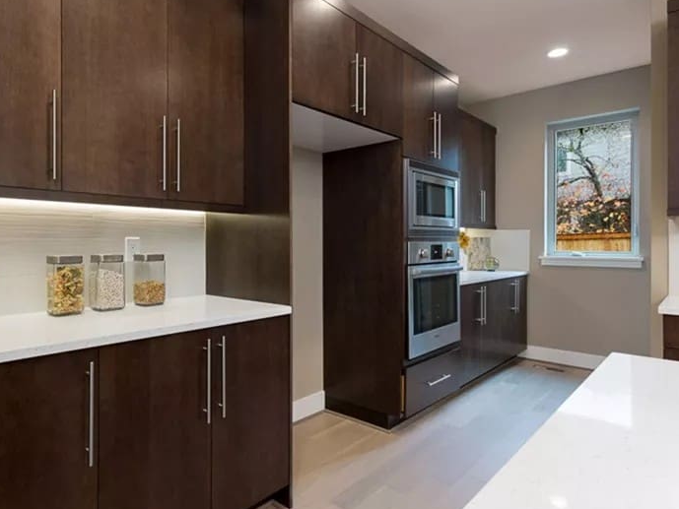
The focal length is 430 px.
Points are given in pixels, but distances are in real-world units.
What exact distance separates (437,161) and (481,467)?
1890 millimetres

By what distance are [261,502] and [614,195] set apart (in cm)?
403

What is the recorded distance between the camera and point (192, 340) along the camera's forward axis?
1.57 meters

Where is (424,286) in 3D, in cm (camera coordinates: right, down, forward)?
(55, 21, 286)

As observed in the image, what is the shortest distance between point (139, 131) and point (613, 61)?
3966 mm

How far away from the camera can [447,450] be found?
100 inches

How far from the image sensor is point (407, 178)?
2.69 m

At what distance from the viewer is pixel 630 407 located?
2.79 feet

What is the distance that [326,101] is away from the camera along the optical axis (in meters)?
2.12

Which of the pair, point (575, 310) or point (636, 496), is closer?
point (636, 496)

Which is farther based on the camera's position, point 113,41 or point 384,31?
point 384,31

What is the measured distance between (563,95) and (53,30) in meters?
4.33

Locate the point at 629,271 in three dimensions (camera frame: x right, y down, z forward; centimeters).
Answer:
(258, 15, 399)

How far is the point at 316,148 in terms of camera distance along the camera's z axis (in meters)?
2.88

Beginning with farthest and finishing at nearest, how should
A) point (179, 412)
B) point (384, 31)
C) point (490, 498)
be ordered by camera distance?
1. point (384, 31)
2. point (179, 412)
3. point (490, 498)

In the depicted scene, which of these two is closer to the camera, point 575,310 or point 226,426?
point 226,426

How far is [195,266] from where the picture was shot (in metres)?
2.25

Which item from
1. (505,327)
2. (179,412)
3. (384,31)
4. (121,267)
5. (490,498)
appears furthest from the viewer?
(505,327)

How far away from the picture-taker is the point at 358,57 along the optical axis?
232 cm

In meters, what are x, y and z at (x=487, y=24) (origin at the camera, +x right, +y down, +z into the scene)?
(1.04, -1.64, 3.09)

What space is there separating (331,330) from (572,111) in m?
3.21

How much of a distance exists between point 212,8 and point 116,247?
1.18 m

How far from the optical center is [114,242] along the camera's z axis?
75.7 inches
